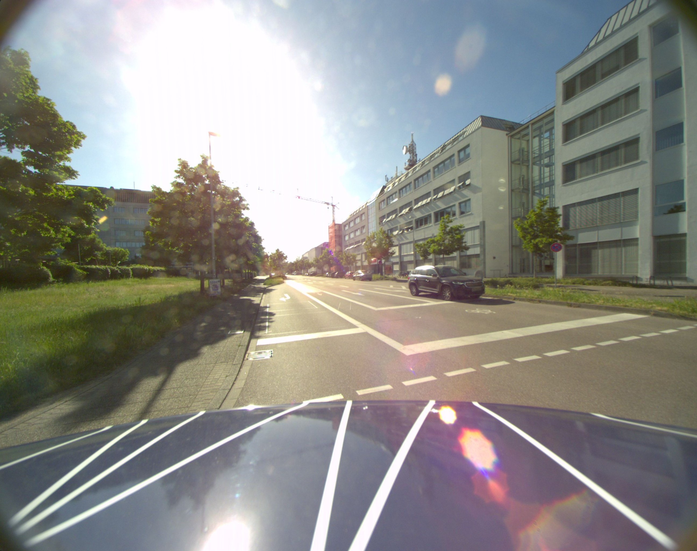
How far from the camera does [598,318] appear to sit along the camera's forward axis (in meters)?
7.29

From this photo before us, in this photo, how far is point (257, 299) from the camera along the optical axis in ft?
50.0

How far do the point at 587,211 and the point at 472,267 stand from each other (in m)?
12.2

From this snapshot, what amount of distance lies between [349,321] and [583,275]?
2327cm

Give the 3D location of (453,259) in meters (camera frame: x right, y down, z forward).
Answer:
(14.89, -2.65, 35.22)

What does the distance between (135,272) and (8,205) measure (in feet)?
131

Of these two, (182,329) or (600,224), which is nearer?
(182,329)

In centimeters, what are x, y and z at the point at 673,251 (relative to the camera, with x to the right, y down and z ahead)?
(2115, -176, 1599)

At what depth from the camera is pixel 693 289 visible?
1374cm

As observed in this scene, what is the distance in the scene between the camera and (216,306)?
12025mm

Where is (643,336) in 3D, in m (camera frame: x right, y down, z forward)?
(6.59, 1.30, 5.49)

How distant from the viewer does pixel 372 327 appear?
742cm

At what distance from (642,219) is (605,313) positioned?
16420 mm

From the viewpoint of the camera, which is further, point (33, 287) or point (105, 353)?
point (33, 287)

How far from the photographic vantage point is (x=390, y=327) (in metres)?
7.29

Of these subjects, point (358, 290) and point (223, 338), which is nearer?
point (223, 338)

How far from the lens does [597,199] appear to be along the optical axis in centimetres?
1941

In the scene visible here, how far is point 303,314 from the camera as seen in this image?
10233mm

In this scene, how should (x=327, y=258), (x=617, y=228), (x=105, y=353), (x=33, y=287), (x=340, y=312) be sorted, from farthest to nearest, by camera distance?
(x=327, y=258) > (x=33, y=287) > (x=617, y=228) > (x=340, y=312) > (x=105, y=353)

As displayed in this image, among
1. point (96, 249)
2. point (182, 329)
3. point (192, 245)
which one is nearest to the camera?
point (182, 329)

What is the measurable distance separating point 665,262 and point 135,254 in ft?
361

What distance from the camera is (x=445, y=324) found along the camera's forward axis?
7.48 meters

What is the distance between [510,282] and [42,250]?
4448 cm
